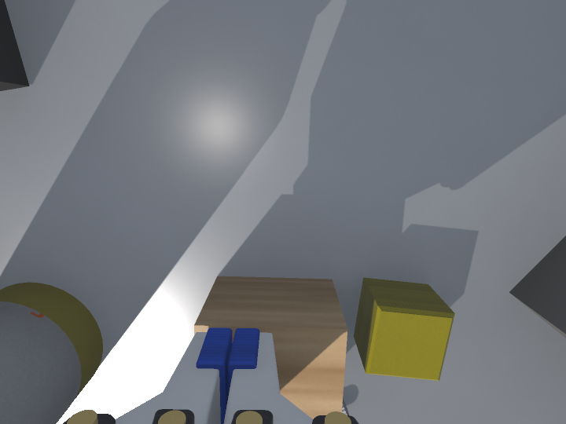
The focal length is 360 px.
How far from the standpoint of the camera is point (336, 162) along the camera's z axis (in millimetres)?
121

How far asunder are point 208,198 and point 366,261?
5.9 centimetres

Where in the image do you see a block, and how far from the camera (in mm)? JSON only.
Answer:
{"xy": [294, 330], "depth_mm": 97}

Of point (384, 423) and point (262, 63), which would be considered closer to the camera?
point (262, 63)

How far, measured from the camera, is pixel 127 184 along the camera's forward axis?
0.123 meters

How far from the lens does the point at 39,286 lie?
5.06 inches

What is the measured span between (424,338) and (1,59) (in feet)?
0.486

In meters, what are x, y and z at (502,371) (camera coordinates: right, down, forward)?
(0.083, 0.060, 0.137)

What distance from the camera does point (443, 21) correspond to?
111 millimetres

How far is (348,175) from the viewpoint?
121mm

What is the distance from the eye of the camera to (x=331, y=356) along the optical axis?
0.324ft

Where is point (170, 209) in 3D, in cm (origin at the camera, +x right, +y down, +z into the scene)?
(-3.8, -0.1, 12.5)

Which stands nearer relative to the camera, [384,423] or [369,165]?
[369,165]

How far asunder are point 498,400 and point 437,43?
0.434ft

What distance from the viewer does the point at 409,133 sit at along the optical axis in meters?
0.118

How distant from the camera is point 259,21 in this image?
11.1 cm

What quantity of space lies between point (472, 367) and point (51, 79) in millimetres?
177
